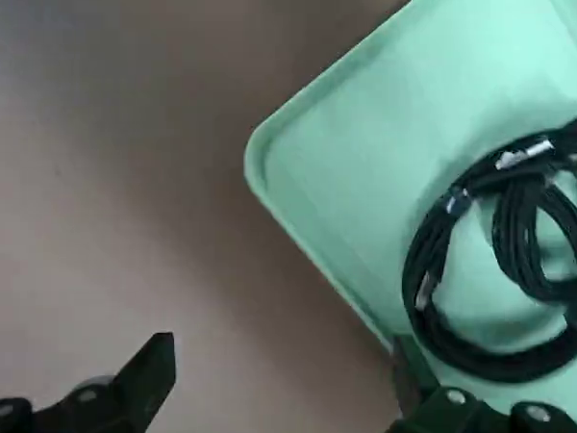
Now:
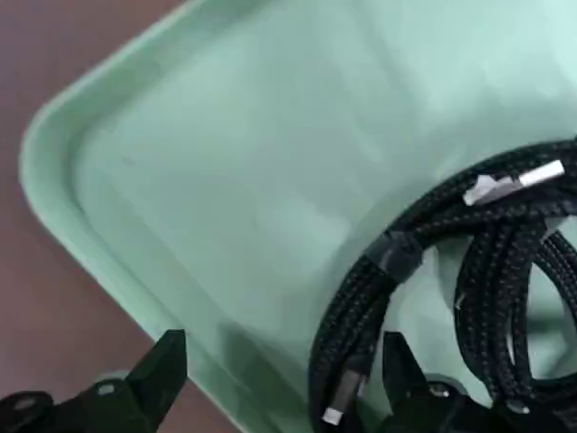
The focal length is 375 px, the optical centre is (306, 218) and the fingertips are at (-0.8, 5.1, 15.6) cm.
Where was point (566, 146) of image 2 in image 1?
[554, 133]
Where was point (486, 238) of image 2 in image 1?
[509, 189]
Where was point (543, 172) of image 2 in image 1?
[542, 149]
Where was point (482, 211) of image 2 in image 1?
[506, 172]
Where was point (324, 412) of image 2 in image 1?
[415, 302]
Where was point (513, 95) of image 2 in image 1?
[521, 101]
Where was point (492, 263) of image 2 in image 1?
[515, 204]
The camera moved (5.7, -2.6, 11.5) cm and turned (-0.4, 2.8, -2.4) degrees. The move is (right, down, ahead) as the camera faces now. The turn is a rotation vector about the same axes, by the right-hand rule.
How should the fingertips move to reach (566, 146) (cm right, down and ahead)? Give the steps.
Match in image 1: (554, 133)
Lens distortion: small
With the camera's turn undone = (554, 133) rotated by (0.4, -2.8, 2.4) degrees = (532, 143)
Disparity in x = 532 - 566 = -34 px
Pixels from centre = 532 - 306 = 226 px
Depth = (focal length * move right - pixels from centre * move ahead) / disparity = (375 * 5.7 - 226 * 11.5) / (-34) = (2137.5 - 2599) / (-34) = -461.5 / (-34) = 13.6 cm
Right of the camera = (x - centre x) * depth / focal length = (566 - 306) * 13.6 / 375 = 9.4 cm
Down from the camera = (y - centre y) * depth / focal length = (146 - 218) * 13.6 / 375 = -2.6 cm
From the fingertips = (right, down, depth) - fingertips = (9.4, -2.6, 13.6) - (-0.8, 5.1, 15.6) = (10.2, -7.7, -2.0) cm
Is that point where the fingertips would close? no
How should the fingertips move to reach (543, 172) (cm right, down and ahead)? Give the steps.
Match in image 1: (542, 149)
Lens distortion: small, but the parallax is too slight for a reliable depth
Depth by eye ~ 14.2 cm
Right of the camera = (x - centre x) * depth / focal length = (543 - 306) * 14.2 / 375 = 9.0 cm
Down from the camera = (y - centre y) * depth / focal length = (172 - 218) * 14.2 / 375 = -1.7 cm
From the fingertips = (right, down, depth) - fingertips = (9.0, -1.7, 14.2) - (-0.8, 5.1, 15.6) = (9.8, -6.8, -1.4) cm
Is that point where the fingertips would close? no
